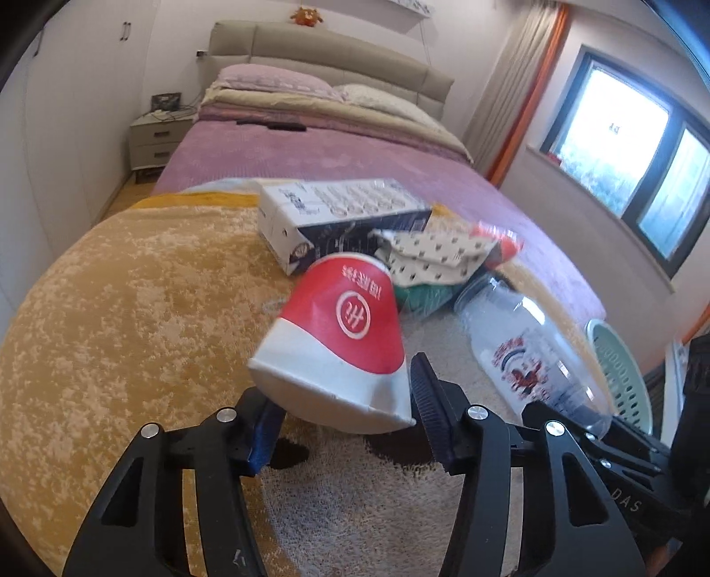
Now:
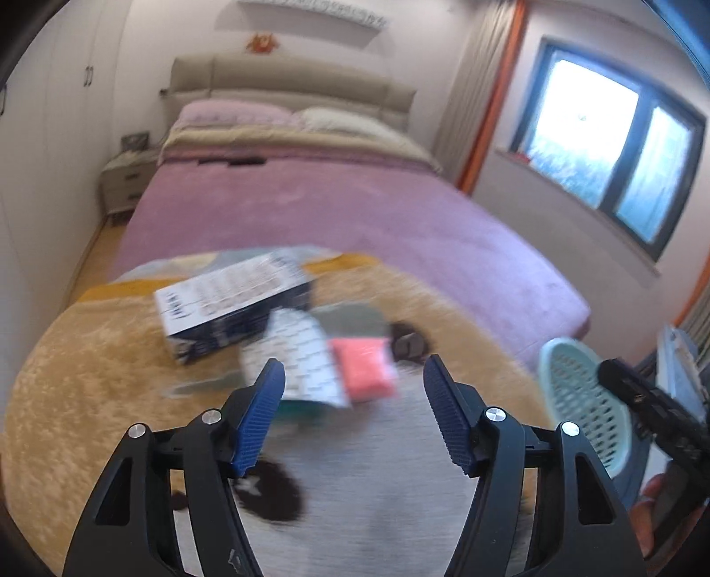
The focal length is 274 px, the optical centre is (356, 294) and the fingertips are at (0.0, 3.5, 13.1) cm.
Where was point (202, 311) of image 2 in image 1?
[329, 211]
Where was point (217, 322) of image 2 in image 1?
[349, 225]
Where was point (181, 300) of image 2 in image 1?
[299, 197]
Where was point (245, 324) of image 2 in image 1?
[362, 240]
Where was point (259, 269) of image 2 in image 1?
[377, 189]
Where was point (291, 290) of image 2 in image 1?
[413, 213]
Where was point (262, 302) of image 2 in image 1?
[389, 217]
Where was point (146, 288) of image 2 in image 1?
[224, 199]
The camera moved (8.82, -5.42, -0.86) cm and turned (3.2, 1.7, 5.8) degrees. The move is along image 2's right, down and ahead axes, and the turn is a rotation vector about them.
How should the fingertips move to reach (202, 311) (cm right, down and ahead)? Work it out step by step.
In image 1: (329, 211)
Lens distortion: too large to triangulate
Depth ~ 18.2 cm
Right of the camera ~ -11.5 cm
Down from the camera ~ 1.3 cm
From the fingertips = (right, down, depth) - fingertips = (-11.5, 1.3, 18.2) - (0.0, 3.5, 13.1) = (-11.5, -2.2, 5.1) cm
Is that point where the fingertips would close? no
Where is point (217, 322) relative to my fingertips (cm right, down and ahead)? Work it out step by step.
In image 1: (349, 225)
Lens distortion: too large to triangulate
Depth ~ 18.4 cm
Right of the camera ~ -10.3 cm
Down from the camera ~ 2.0 cm
From the fingertips = (right, down, depth) - fingertips = (-10.3, 2.0, 18.4) - (0.0, 3.5, 13.1) = (-10.3, -1.5, 5.3) cm
Is that point where the fingertips would close? no
